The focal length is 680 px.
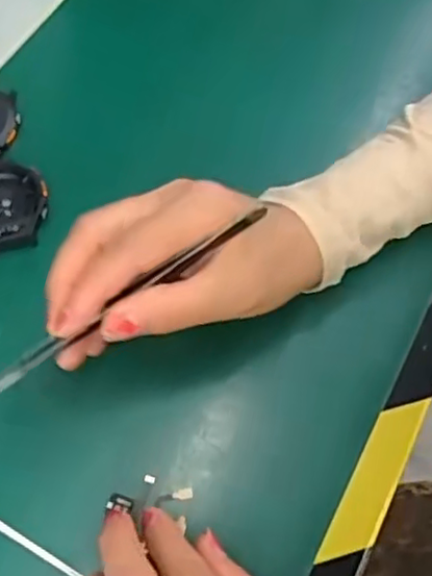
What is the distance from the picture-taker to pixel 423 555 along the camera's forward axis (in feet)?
1.614

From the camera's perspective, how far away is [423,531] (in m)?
0.503

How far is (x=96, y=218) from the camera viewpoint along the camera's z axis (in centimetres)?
27.6

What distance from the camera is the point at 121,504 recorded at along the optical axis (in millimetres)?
300

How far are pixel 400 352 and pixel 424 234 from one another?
0.207 ft

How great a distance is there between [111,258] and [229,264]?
0.166 feet

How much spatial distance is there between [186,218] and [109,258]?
0.115 ft

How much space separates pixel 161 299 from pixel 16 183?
5.61 inches

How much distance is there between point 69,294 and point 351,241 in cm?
13.2

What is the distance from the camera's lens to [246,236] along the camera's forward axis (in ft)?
0.928

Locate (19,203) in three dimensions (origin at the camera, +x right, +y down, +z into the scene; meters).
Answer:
(-0.107, -0.046, 0.361)

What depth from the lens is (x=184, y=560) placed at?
270mm

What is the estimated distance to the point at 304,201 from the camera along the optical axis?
32.0cm

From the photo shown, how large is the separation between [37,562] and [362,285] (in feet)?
0.655

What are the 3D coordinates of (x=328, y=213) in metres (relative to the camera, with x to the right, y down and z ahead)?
(0.051, -0.035, 0.315)

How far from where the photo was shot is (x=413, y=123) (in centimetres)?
34.5

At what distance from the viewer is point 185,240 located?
0.269m

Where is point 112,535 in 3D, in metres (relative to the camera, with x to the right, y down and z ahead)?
(-0.041, 0.097, 0.273)
